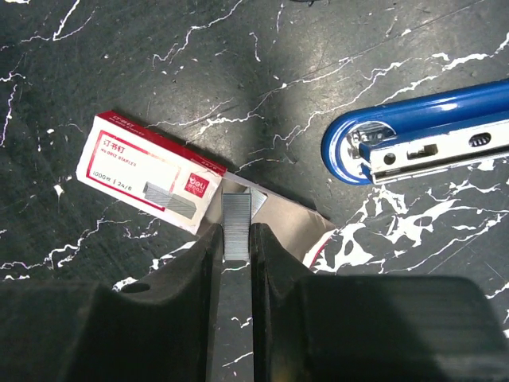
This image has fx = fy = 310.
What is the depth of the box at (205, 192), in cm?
16.4
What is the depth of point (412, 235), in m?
0.175
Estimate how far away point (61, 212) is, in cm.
18.6
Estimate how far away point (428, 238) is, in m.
0.175
